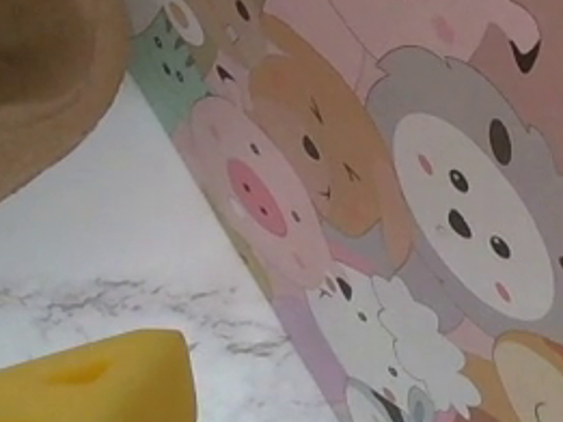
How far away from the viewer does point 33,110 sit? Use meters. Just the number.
0.225
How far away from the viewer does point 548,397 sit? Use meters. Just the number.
0.191
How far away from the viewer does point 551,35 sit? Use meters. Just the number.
0.140
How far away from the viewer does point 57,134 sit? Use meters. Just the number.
0.228
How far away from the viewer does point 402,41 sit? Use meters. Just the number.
0.173
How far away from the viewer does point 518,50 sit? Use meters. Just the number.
0.149
